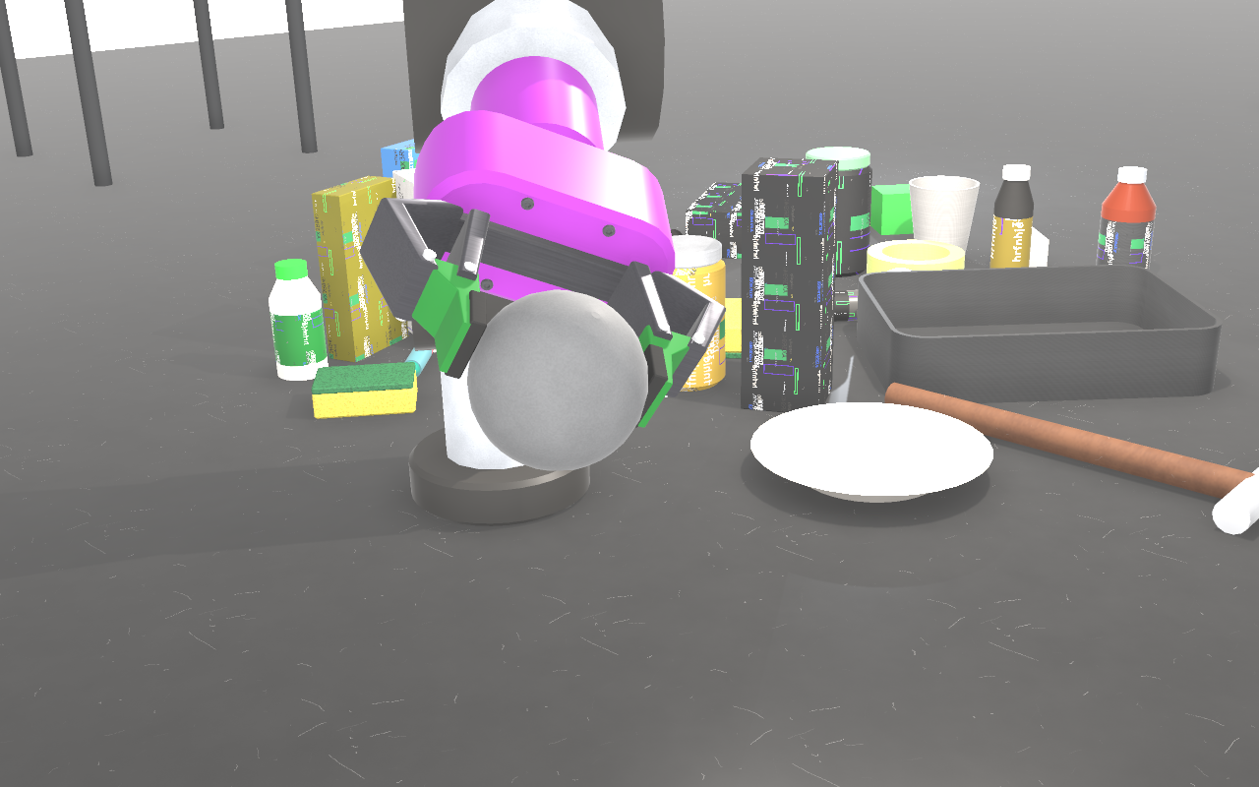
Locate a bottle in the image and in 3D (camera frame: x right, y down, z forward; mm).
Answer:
(1127, 221), at (554, -191, 1511)

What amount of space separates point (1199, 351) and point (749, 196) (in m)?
0.432

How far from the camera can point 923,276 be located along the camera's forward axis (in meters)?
1.407

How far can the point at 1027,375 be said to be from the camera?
1.220 meters

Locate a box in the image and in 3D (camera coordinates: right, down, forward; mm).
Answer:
(346, 272), at (-279, -119, 1341)

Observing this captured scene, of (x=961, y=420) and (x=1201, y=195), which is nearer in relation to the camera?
(x=961, y=420)

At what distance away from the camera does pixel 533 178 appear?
20.23 inches

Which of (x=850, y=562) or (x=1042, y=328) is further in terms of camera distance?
(x=1042, y=328)

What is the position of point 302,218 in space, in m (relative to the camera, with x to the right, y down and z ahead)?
(-0.476, -0.254, 1.978)

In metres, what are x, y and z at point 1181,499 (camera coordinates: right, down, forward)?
(0.420, 0.080, 1.033)

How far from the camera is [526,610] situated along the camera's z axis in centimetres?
90.0

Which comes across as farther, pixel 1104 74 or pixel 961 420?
pixel 1104 74

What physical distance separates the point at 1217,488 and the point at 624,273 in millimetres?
668

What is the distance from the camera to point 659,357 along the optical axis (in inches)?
19.39

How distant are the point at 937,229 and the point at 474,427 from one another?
82.7 centimetres

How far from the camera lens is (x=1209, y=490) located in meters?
1.025

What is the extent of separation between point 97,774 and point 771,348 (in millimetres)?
666

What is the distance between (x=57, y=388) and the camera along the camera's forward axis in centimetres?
132.8

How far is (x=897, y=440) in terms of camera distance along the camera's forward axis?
44.80 inches
